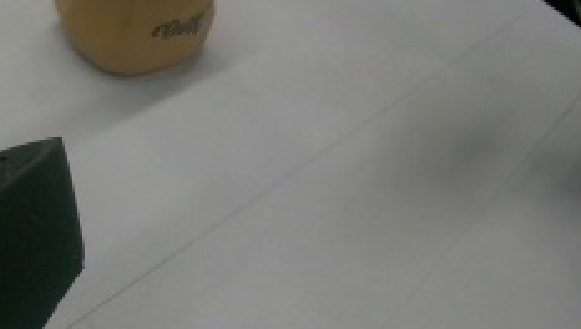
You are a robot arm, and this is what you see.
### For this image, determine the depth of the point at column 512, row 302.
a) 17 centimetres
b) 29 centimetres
b

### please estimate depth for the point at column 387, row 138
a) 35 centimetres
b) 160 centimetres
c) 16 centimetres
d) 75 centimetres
a

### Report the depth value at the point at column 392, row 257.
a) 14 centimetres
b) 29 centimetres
b

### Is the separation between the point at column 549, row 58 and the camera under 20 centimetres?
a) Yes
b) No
b

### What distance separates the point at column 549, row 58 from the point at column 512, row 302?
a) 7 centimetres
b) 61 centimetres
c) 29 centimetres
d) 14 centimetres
c

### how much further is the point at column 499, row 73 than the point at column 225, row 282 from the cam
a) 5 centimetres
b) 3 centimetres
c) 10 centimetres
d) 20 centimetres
d

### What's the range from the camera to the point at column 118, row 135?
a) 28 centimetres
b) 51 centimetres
a

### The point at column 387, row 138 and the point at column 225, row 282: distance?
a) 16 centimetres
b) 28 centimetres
a

